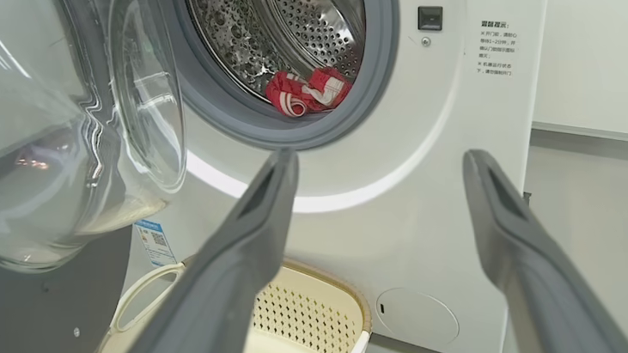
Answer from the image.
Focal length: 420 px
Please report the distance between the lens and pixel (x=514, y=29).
319 millimetres.

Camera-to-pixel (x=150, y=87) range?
338 millimetres.

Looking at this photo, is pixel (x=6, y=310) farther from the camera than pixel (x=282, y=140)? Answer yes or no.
No.

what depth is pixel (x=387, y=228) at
491 millimetres.

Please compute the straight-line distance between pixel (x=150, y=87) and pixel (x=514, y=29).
293 millimetres.

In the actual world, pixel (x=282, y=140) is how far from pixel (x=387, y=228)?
164 millimetres.

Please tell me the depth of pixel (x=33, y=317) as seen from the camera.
298 millimetres.

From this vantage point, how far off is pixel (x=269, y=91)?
583 millimetres.

